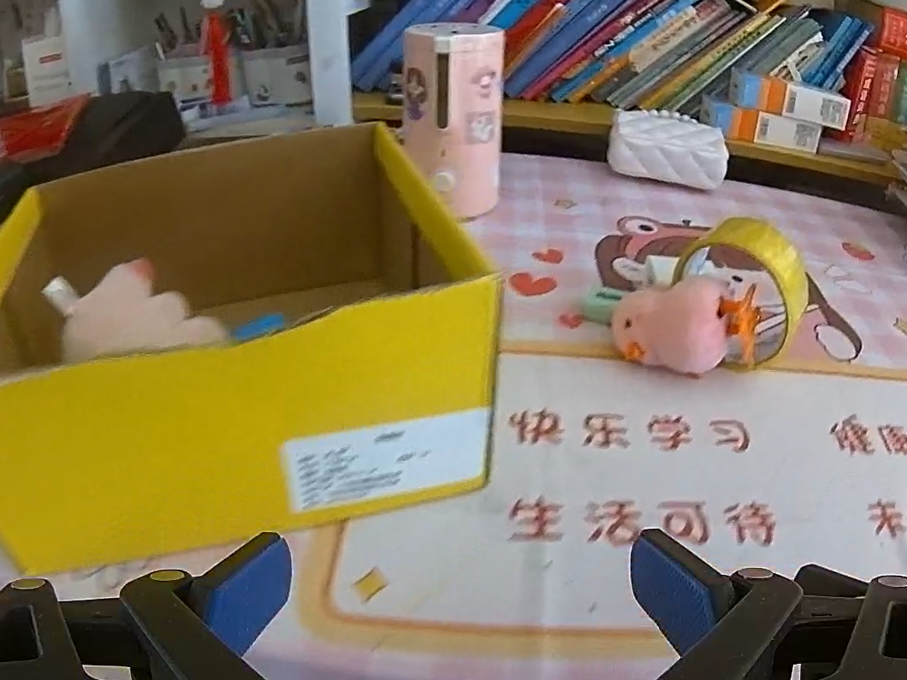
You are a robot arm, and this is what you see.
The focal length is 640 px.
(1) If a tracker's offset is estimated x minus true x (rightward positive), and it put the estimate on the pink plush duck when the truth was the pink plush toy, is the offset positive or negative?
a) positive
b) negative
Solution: a)
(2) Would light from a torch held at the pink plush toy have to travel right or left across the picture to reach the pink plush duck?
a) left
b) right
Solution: b)
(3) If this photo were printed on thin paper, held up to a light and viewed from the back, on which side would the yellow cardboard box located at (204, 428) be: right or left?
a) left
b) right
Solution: b)
